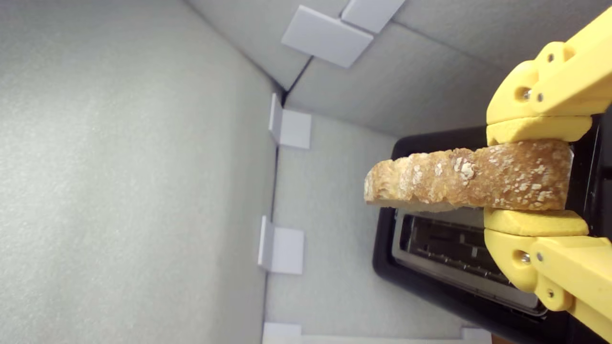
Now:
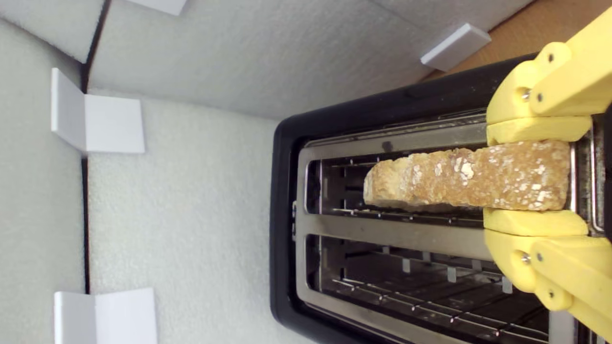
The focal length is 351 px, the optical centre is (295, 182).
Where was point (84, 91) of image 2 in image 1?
[282, 107]
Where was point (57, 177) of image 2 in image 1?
[267, 156]
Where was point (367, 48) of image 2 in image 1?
[479, 95]
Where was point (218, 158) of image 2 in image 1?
[352, 159]
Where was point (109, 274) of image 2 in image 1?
[282, 217]
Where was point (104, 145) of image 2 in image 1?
[288, 141]
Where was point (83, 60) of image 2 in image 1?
[287, 89]
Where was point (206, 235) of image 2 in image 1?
[337, 208]
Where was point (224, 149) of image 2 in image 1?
[358, 154]
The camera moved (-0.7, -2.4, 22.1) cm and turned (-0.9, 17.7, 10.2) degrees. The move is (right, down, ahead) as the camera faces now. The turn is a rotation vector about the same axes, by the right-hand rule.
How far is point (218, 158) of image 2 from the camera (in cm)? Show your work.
Same point in image 1: (352, 159)
Lens distortion: small
Corrected for the turn = (352, 159) rotated by (0.9, -17.7, -10.2) degrees = (238, 153)
Disparity in x = 238 - 218 = 20 px
Pixels from centre = 238 - 295 = -57 px
Depth = (focal length * move right - pixels from centre * move ahead) / disparity = (351 * (-0.7) - (-57) * 22.1) / 20 = (-245.7 - (-1259.7)) / 20 = 1014 / 20 = 50.7 cm
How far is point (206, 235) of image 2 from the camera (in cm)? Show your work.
Same point in image 1: (337, 208)
Lens distortion: small
Corrected for the turn = (337, 208) rotated by (0.9, -17.7, -10.2) degrees = (232, 205)
Disparity in y = 205 - 235 = -30 px
Pixels from centre = 205 - 182 = 23 px
Depth = (focal length * move down - pixels from centre * move ahead) / disparity = (351 * (-2.4) - 23 * 22.1) / (-30) = (-842.4 - 508.3) / (-30) = -1350.7 / (-30) = 45.0 cm
